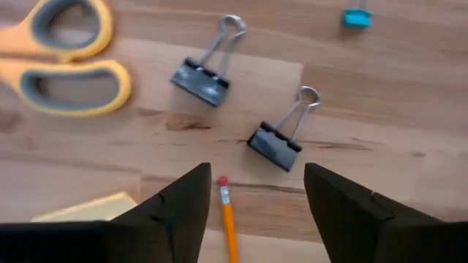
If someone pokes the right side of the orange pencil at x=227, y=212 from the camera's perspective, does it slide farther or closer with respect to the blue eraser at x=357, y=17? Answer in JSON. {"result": "farther"}
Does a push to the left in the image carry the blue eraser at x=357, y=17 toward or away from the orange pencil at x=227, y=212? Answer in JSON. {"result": "toward"}
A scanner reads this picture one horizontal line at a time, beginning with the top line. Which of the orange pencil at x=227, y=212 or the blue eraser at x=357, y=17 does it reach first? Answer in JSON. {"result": "the blue eraser"}
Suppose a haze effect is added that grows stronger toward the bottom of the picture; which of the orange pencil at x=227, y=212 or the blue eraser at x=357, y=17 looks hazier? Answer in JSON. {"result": "the orange pencil"}
